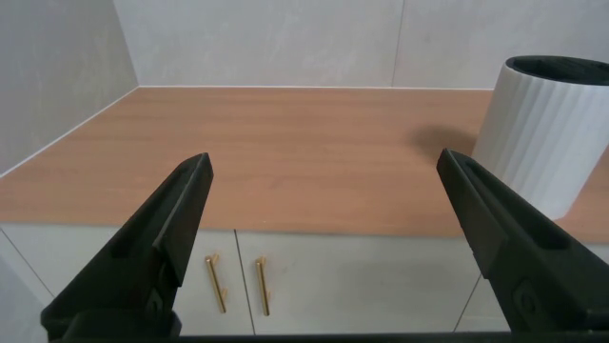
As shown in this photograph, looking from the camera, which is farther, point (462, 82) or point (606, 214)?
point (462, 82)

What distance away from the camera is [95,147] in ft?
2.062

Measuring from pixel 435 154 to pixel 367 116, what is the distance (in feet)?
0.724

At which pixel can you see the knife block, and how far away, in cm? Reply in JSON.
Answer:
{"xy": [542, 133], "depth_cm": 37.8}

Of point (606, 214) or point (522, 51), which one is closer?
point (606, 214)

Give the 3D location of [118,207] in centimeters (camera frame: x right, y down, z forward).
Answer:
(-28.3, 4.9, 46.8)

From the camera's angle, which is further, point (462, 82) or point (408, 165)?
point (462, 82)

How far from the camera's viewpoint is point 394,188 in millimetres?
496

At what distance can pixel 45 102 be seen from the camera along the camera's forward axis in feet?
2.054

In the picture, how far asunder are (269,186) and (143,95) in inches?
24.16

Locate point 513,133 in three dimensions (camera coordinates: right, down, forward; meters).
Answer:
(0.273, -0.053, 0.402)

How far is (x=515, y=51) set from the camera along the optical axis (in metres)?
0.856

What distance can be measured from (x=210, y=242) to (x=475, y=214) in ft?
1.437

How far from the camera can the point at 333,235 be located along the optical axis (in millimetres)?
457

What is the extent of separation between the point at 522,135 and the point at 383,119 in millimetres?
358

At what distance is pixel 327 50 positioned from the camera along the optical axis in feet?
2.880

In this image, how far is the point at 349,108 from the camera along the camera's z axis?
0.792 metres

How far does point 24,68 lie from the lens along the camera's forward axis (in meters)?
0.582
